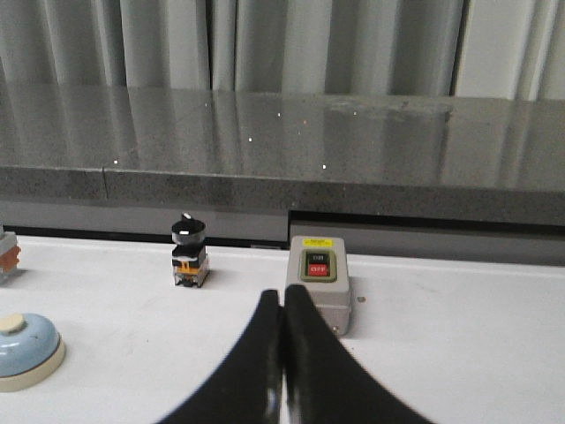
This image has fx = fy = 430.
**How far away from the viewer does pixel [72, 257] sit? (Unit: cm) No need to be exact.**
Approximately 52 centimetres.

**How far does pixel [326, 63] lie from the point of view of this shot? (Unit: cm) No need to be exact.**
Estimated at 103 centimetres.

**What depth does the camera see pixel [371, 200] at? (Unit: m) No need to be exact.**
About 0.50 metres from the camera.

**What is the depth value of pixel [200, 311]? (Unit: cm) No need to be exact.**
Approximately 43 centimetres.

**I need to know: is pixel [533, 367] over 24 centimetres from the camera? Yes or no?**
yes

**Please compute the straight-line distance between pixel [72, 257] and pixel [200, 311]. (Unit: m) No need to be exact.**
Straight line: 0.20 metres.

